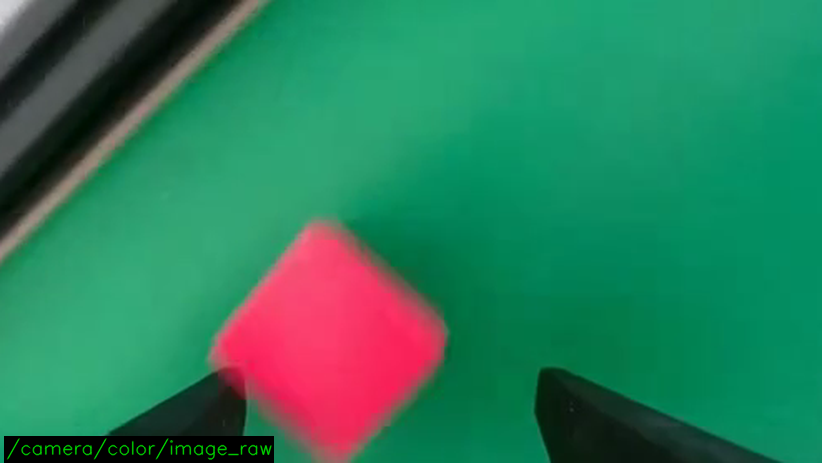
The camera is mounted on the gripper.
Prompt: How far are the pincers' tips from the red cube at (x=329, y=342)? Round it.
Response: 2 centimeters

